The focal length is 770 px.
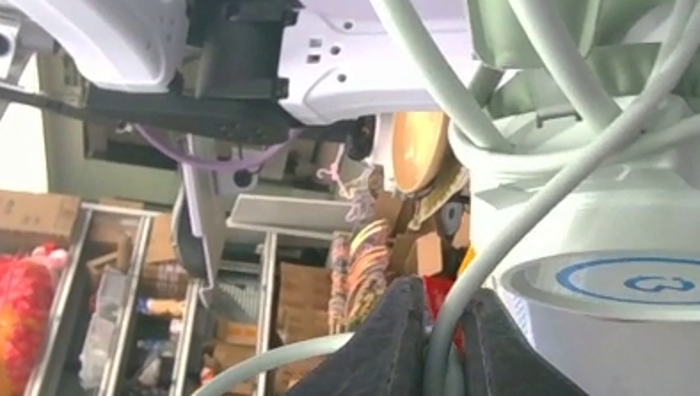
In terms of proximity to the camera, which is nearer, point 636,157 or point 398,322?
point 398,322

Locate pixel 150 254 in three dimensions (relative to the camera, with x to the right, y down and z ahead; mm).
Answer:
(-1025, 300, 4207)

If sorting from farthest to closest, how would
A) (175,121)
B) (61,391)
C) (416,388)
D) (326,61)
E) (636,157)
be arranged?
1. (61,391)
2. (175,121)
3. (326,61)
4. (636,157)
5. (416,388)

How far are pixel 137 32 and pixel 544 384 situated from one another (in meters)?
0.394

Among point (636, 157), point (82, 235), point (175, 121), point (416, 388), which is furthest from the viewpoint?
point (82, 235)

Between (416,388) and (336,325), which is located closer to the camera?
(416,388)

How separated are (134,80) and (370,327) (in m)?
0.387

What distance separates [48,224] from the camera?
13.677 feet

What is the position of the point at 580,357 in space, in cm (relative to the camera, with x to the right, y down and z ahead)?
(22.1, 15.3, 71.0)

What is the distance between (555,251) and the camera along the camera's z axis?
0.165m

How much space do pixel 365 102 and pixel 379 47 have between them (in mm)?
35

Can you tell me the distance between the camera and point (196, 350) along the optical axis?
395.9 centimetres

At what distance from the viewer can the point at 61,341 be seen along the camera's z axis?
388.6 cm

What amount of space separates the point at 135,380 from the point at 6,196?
1206 millimetres

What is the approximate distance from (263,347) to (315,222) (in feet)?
2.528

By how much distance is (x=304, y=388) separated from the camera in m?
0.092

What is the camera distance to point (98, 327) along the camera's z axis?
13.001ft

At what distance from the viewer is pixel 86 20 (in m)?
0.420

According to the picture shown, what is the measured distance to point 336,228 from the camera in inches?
170.05

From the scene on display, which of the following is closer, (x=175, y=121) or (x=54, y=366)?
(x=175, y=121)

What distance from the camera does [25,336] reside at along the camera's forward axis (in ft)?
12.362

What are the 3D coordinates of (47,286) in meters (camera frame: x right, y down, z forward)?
(-1.447, 0.434, 3.954)

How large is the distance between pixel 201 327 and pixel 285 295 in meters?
0.449
